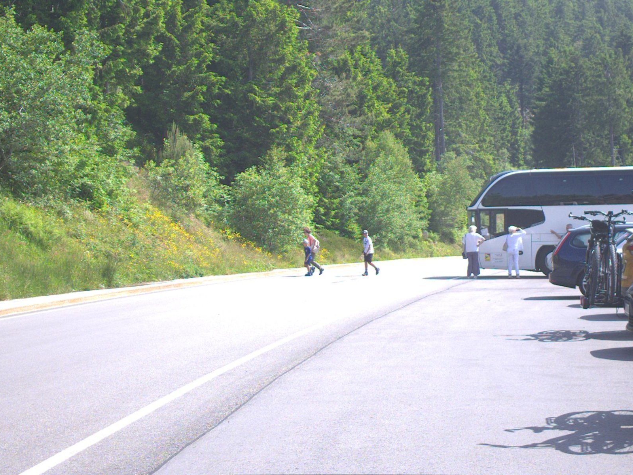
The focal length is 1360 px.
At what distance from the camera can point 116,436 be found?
9.85 metres

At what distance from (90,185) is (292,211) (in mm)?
16568

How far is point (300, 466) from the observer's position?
27.1ft

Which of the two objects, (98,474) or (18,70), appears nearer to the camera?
(98,474)

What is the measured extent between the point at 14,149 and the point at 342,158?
123 feet

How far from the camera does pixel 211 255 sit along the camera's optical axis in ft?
164

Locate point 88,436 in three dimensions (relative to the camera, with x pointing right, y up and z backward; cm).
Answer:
(-164, -142, -976)

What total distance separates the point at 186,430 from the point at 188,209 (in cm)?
4628

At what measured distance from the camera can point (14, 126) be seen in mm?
39566

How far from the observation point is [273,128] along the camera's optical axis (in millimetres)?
69665

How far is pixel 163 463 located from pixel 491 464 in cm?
208

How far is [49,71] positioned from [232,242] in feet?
48.6

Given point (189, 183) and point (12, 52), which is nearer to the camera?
point (12, 52)

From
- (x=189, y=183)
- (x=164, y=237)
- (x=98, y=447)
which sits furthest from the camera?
(x=189, y=183)

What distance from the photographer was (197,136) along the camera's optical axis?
6687 centimetres

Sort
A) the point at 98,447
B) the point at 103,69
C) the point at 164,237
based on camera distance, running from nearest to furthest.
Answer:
the point at 98,447, the point at 164,237, the point at 103,69

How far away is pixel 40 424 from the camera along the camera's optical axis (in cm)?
1047

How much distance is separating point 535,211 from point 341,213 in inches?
1448

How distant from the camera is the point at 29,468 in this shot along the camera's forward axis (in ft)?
28.1

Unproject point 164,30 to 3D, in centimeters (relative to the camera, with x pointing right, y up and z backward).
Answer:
(-689, 931, -6147)

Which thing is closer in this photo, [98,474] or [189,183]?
[98,474]

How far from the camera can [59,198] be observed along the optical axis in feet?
145

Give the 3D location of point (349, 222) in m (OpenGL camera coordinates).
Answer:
(1.96, 0.87, -79.35)
